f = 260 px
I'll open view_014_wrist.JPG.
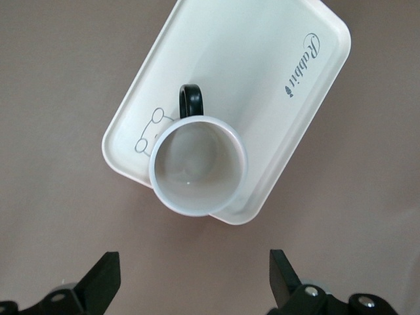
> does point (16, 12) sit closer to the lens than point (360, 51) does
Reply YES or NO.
YES
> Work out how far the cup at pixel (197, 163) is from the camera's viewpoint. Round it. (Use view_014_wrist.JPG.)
32 cm
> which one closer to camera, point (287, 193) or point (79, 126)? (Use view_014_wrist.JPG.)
point (79, 126)
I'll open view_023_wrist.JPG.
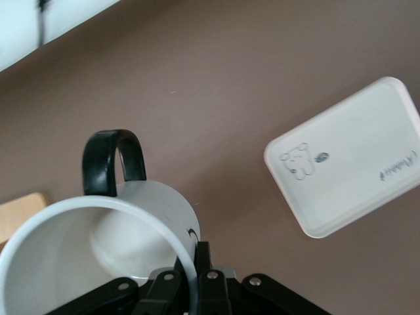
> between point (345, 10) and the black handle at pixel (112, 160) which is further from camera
point (345, 10)
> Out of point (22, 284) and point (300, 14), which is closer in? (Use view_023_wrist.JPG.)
point (22, 284)
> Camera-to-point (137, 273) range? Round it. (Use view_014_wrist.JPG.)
33 cm
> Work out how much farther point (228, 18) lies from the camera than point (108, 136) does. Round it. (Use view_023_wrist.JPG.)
34 cm
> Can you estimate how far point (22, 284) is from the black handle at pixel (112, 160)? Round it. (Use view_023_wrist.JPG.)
8 cm
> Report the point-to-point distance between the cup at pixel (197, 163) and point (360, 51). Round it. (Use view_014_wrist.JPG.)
28 cm
